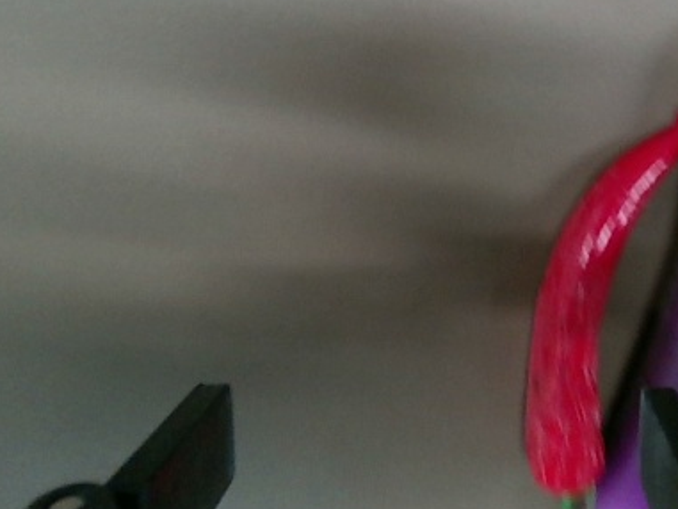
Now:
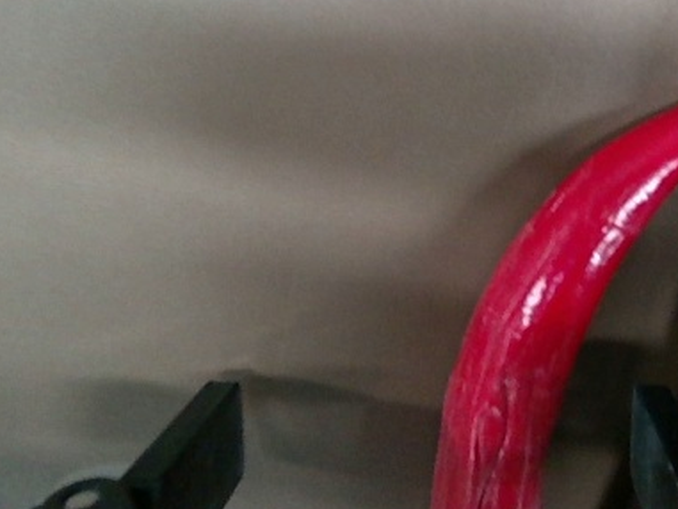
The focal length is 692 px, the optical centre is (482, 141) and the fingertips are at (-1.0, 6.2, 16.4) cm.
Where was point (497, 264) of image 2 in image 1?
[565, 224]
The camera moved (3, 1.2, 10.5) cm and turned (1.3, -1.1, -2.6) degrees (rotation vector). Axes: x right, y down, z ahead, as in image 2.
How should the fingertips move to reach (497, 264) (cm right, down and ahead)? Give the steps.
In image 1: (565, 224)
Lens distortion: small
Without the rotation = (565, 224) rotated by (-1.3, 1.1, 2.6) degrees = (575, 244)
Shift in x = 575 − 497 = 78 px
Pixels from centre = 575 − 482 = 93 px
Depth = (focal length × move right − pixels from centre × move ahead) ÷ shift = (692 × 3 − 93 × 10.5) ÷ 78 = (2076 − 976.5) ÷ 78 = 1099.5 ÷ 78 = 14.1 cm
Right of the camera = (x − centre x) × depth ÷ focal length = (497 − 482) × 14.1 ÷ 692 = 0.3 cm
Down from the camera = (y − centre y) × depth ÷ focal length = (264 − 141) × 14.1 ÷ 692 = 2.5 cm
From the fingertips = (right, down, depth) − fingertips = (0.3, 2.5, 14.1) − (-1.0, 6.2, 16.4) = (1.3, -3.7, -2.3) cm
Would the fingertips close on that exact spot? no
